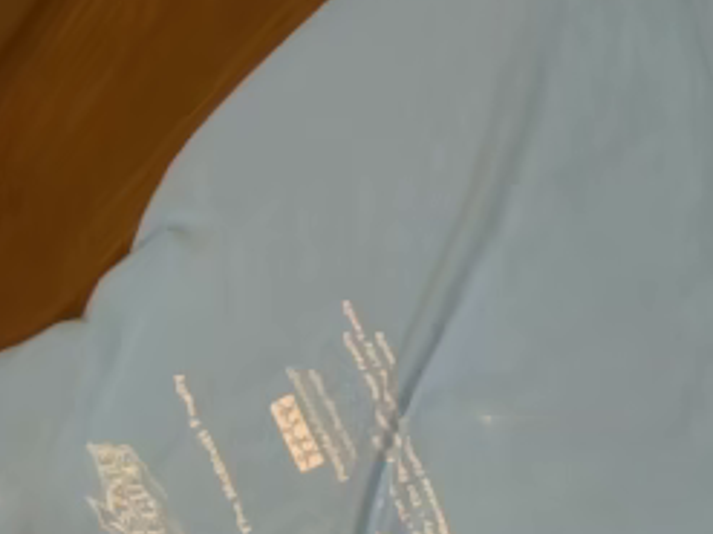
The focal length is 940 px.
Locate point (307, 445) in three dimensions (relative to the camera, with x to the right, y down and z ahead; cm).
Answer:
(-2.4, 9.4, 49.1)

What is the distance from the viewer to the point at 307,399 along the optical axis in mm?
491

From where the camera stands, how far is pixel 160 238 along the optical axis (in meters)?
0.552

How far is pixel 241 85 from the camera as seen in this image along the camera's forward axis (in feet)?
1.696

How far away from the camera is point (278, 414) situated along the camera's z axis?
0.502 m

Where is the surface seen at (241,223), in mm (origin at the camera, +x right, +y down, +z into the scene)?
(-60, -22, 517)

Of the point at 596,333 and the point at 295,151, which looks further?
the point at 295,151

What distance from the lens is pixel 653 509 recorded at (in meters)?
0.382

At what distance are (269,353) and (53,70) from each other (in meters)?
0.234

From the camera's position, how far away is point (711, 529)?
36.7cm

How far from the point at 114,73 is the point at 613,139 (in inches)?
12.21

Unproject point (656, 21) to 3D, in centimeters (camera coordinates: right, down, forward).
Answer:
(12.5, -10.2, 38.3)

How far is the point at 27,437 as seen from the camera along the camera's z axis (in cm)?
62.3

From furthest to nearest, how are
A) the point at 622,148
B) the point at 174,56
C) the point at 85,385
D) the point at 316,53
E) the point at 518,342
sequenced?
1. the point at 85,385
2. the point at 174,56
3. the point at 316,53
4. the point at 518,342
5. the point at 622,148

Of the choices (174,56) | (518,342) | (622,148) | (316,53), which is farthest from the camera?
(174,56)

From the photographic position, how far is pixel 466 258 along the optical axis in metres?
0.436

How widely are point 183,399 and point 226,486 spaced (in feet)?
0.183

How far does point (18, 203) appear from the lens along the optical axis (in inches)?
24.60

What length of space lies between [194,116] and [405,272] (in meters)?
0.161

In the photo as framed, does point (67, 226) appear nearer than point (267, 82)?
No

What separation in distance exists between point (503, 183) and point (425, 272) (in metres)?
0.058

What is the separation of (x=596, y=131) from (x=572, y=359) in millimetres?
100

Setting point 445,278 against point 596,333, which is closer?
point 596,333
